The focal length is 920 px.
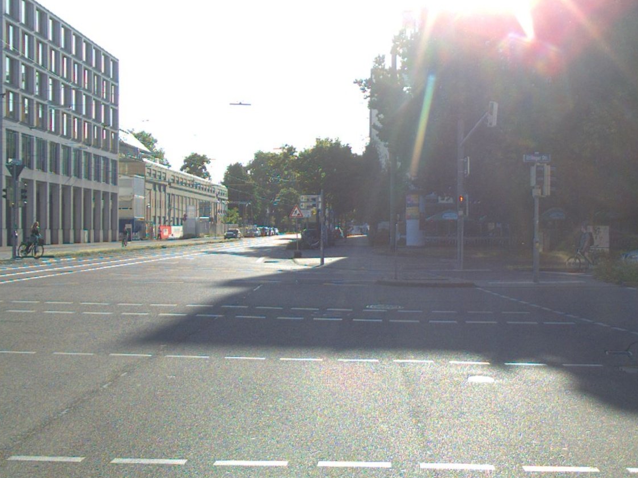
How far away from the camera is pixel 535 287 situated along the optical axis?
76.5ft

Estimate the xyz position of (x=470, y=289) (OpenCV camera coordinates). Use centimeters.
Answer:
(383, 123, 2299)

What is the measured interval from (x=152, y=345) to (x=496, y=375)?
15.5 ft

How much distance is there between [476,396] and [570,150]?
1396 inches

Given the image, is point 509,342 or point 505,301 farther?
point 505,301

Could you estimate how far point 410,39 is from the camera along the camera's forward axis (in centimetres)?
5086

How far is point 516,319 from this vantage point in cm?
1654

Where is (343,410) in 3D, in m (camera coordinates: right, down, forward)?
(0.22, 1.45, 8.15)

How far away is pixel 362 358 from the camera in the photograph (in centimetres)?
1138

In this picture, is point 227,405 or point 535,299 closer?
point 227,405

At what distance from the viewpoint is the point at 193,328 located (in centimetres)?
1467

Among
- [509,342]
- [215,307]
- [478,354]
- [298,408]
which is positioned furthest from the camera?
[215,307]

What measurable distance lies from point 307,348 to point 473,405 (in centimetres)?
428

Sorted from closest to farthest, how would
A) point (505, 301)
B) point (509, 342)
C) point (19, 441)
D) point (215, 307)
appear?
point (19, 441) → point (509, 342) → point (215, 307) → point (505, 301)

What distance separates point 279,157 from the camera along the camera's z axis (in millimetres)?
79189

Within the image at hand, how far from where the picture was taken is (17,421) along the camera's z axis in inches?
299

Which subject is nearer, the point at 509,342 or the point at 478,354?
the point at 478,354

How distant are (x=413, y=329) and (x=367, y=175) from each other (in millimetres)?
63638

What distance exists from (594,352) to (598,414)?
437cm

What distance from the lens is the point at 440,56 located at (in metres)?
49.4

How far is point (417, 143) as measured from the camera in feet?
155

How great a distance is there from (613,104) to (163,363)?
34.2m

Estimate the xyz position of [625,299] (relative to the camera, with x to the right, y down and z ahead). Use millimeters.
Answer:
(6810, 1293, 19913)
